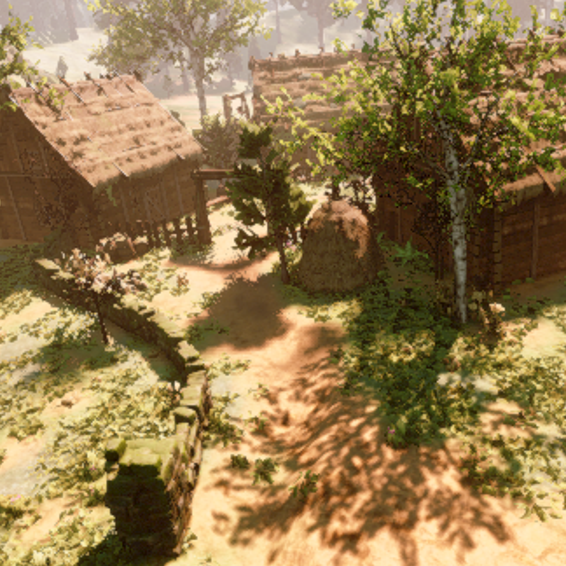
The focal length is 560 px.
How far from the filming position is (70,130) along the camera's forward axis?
28.1 m

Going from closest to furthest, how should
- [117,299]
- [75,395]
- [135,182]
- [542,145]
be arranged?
[75,395] < [542,145] < [117,299] < [135,182]

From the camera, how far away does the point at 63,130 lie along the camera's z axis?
91.3 ft

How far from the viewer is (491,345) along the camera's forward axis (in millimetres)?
15836

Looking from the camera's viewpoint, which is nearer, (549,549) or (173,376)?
(549,549)

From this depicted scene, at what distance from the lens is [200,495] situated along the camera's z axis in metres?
12.3

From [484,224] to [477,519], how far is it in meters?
10.2

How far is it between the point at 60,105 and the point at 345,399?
73.3 ft

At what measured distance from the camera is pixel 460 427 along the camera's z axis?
43.0 feet

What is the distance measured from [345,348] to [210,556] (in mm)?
7681

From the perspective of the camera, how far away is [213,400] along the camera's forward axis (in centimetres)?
1562

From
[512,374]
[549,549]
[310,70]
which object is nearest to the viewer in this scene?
[549,549]

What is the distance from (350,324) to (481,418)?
20.3ft

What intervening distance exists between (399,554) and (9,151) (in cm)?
2818

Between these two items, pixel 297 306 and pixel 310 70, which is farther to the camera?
pixel 310 70

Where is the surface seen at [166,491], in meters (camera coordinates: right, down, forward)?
(-2.03, 3.69, 10.28)

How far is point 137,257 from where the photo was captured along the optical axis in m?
26.6

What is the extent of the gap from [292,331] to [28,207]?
1877cm

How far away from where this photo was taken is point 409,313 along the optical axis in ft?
59.9

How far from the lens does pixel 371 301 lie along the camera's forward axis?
19892mm

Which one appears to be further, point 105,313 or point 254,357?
point 105,313

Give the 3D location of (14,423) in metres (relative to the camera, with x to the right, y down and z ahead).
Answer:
(-7.23, 3.78, 15.91)

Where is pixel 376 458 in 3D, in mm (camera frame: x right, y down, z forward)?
(2143, 3919, 12636)
